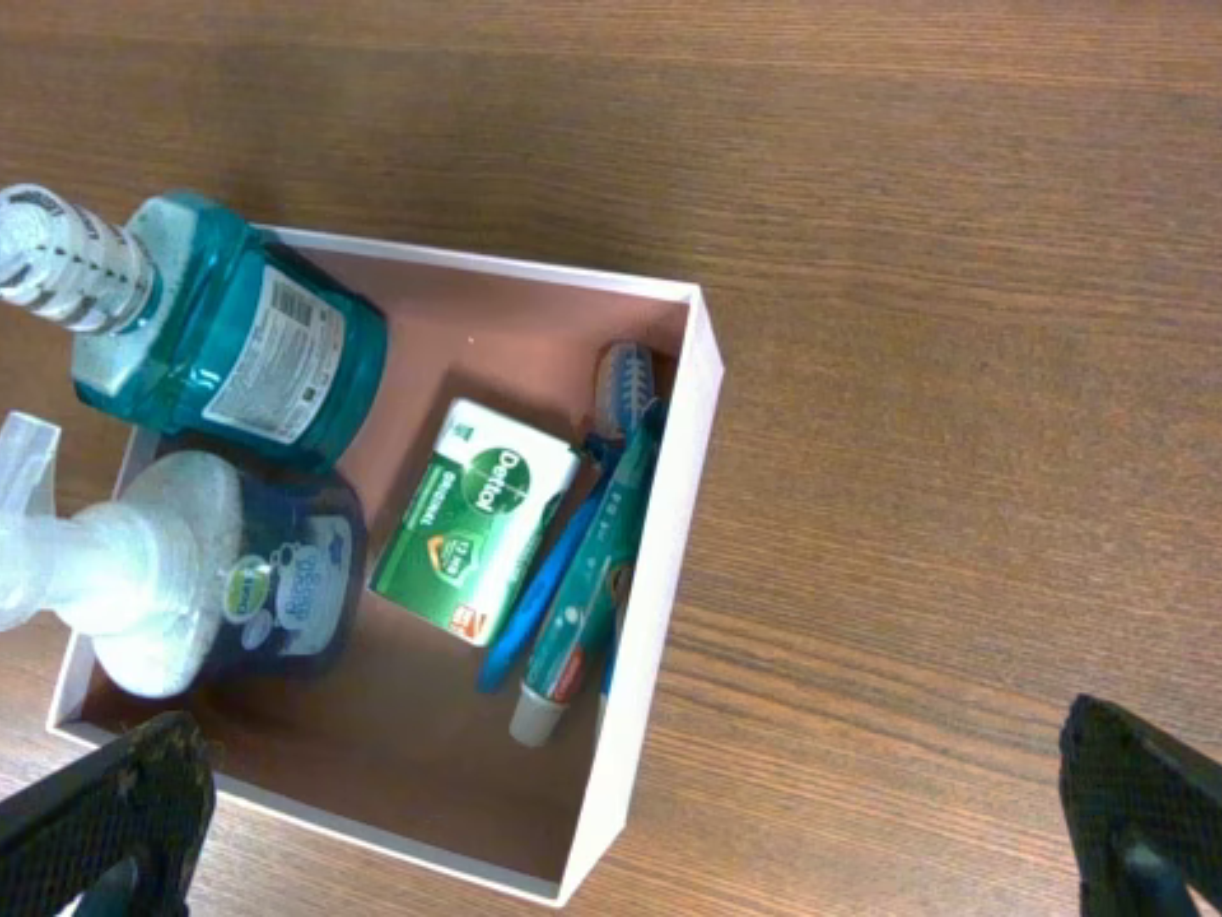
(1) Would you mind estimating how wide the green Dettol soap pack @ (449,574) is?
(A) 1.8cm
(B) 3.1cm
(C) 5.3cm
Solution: (C)
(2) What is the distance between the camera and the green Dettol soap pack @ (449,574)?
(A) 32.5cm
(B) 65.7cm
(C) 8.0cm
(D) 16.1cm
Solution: (A)
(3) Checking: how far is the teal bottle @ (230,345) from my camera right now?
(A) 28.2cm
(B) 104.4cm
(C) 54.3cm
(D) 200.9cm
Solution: (A)
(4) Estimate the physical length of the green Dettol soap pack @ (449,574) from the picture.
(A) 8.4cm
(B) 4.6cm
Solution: (A)
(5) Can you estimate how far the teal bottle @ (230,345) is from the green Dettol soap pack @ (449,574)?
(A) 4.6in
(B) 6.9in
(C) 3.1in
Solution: (A)
